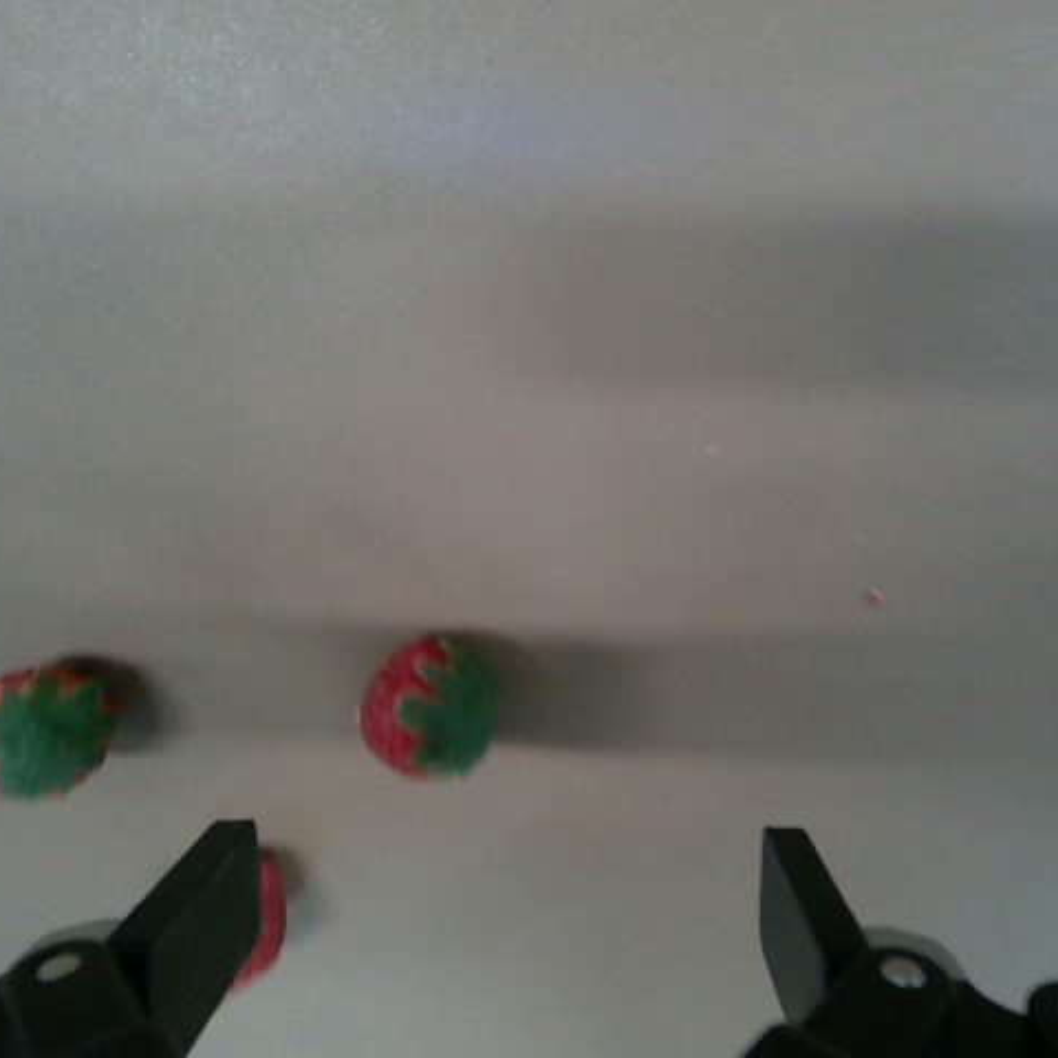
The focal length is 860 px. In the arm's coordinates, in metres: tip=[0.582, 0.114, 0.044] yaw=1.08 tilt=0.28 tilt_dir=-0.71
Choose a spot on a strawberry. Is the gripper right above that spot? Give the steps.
Strawberry: at (428, 704)
Where the gripper would land: (540, 699)
Gap right in the image ≈ -0.022 m
Gap up in the image ≈ 0.013 m
Image right, in the arm's axes = (cos(yaw), sin(yaw)) = (cos(1.08), sin(1.08)) = (0.471, 0.882)
Image up, in the arm's axes = (-sin(yaw), cos(yaw)) = (-0.882, 0.471)
Move = gap right × image right + gap up × image up = -0.022 × (0.471, 0.882) + 0.013 × (-0.882, 0.471) = (-0.022, -0.013) m
New position = tip + move = (0.582, 0.114) + (-0.022, -0.013) = (0.560, 0.101) m
Length of the move = √((-0.022)² + (-0.013)²) = 0.026 m
Lined up (within 0.02 m)? 0.026 ≥ 0.02, so no
